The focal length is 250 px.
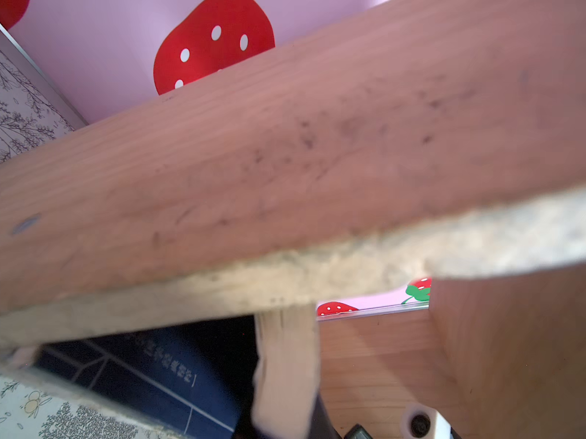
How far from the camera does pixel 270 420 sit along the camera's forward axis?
61 millimetres

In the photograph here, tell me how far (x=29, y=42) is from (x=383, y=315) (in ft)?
1.94

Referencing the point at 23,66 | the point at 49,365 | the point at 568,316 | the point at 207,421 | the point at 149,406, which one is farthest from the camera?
the point at 23,66

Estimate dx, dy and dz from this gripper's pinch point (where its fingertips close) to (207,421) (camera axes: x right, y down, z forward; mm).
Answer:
(-35, 32, 17)

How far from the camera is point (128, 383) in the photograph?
0.08 meters

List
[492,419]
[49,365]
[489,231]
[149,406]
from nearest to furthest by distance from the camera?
[489,231], [49,365], [149,406], [492,419]

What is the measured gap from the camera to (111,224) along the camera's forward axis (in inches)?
2.34

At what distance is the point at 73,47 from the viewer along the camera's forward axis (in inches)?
11.65

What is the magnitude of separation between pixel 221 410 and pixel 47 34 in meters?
0.42

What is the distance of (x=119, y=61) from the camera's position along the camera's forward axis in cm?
30.9

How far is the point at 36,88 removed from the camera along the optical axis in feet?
0.95

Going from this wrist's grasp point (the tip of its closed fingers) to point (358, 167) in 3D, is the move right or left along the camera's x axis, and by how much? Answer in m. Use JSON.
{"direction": "right", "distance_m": 0.016}

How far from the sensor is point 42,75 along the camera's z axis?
1.005 ft

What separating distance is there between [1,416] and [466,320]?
44.7 centimetres

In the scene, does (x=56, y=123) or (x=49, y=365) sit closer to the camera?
(x=49, y=365)

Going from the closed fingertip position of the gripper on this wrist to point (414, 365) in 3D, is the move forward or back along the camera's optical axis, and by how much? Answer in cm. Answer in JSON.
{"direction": "forward", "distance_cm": 25.8}

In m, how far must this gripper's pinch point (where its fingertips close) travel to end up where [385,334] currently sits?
0.35

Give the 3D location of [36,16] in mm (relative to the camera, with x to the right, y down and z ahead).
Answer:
(-287, -213, 275)

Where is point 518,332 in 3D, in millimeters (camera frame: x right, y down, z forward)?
(161, 76, 179)

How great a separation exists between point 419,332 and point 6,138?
22.02 inches

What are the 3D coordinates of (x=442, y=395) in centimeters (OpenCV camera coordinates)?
(19.4, 21.4, 31.7)

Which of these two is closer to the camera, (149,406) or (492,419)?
(149,406)

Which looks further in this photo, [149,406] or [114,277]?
[149,406]

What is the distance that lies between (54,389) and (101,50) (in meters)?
0.38

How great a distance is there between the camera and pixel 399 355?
0.36m

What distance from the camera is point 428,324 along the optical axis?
0.38 m

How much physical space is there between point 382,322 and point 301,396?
0.39 metres
